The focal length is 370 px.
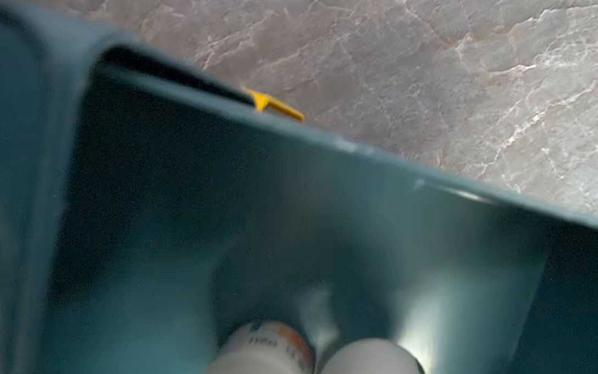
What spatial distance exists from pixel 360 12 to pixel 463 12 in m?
0.05

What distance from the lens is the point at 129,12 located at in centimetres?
21.8

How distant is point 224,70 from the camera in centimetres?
21.0

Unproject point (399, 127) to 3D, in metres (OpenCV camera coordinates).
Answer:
(0.055, -0.029, 0.192)

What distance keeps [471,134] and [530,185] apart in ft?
0.14

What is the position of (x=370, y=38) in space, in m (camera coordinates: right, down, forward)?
(0.039, -0.072, 0.191)

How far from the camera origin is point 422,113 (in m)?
0.19

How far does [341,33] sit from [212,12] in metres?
0.07

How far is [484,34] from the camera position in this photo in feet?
0.58

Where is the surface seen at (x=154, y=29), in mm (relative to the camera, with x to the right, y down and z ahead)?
(-72, -77, 216)

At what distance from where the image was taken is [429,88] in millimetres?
187

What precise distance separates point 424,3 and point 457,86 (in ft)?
0.14

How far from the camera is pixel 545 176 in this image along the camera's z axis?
0.18 m

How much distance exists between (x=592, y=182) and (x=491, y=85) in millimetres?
74

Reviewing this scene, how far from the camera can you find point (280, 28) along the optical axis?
0.660 feet

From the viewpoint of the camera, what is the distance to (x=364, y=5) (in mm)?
191

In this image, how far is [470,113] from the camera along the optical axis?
7.19 inches
